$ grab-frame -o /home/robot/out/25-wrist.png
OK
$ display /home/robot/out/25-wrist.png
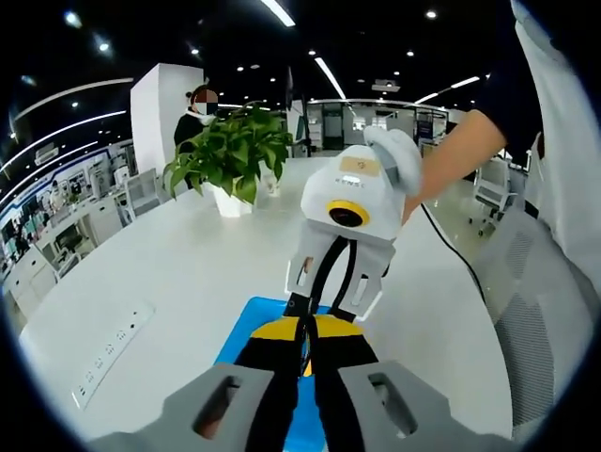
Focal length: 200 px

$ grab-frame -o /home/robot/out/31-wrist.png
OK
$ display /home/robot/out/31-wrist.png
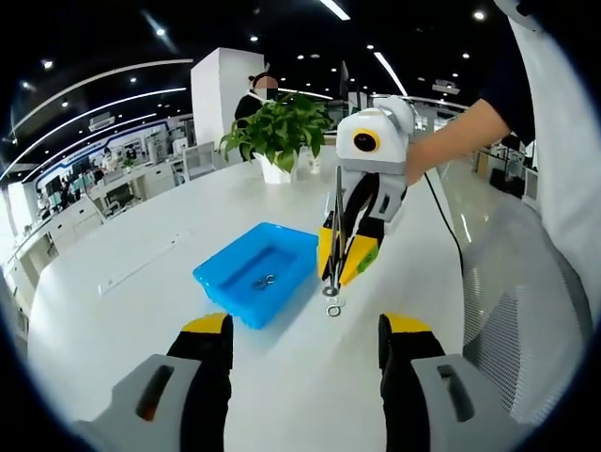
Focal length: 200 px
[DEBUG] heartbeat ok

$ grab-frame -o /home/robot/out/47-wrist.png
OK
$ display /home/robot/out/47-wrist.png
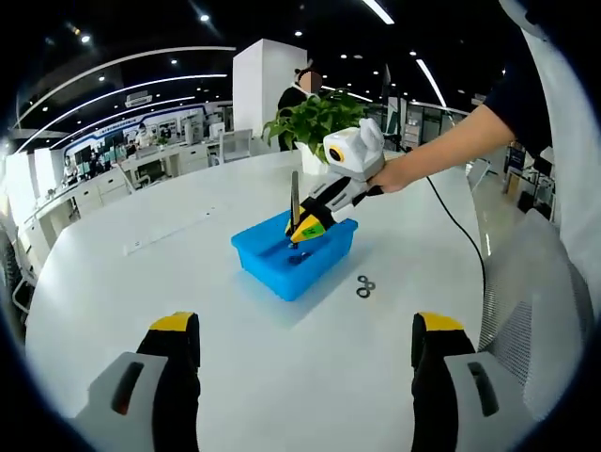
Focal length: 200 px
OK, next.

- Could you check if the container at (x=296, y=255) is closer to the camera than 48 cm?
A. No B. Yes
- B
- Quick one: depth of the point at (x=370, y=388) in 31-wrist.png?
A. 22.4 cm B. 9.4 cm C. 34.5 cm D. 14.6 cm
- D
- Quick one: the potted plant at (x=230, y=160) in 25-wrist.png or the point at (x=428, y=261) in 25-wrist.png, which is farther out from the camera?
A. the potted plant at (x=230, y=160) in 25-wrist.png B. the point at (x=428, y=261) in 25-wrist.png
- A
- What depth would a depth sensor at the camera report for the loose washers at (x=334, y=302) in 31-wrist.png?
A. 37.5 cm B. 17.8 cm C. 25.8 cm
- C
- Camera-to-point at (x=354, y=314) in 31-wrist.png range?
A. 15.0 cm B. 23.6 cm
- B
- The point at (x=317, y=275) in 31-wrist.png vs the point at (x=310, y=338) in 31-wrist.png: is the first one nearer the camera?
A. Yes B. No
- B
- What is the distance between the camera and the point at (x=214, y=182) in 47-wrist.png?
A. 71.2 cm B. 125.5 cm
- A
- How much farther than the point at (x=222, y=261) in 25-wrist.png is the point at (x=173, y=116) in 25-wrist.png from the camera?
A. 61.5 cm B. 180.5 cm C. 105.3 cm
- B
